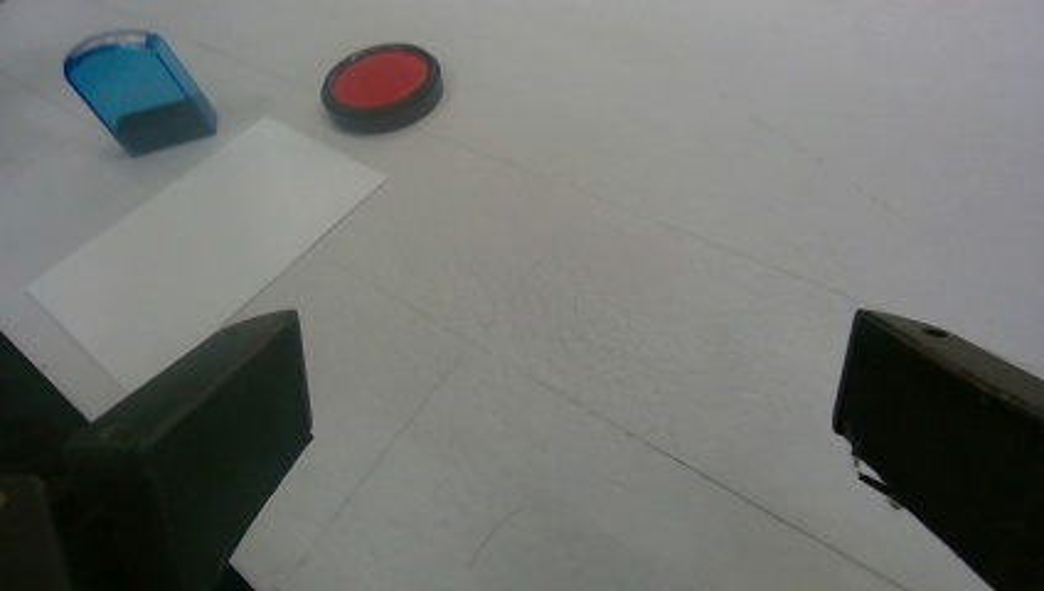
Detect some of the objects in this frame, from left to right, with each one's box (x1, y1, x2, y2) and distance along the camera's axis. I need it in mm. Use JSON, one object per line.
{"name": "white paper card", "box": [30, 121, 384, 392], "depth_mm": 250}
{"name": "blue translucent plastic object", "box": [64, 30, 217, 155], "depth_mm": 276}
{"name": "red and black disc", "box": [323, 44, 443, 133], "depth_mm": 297}

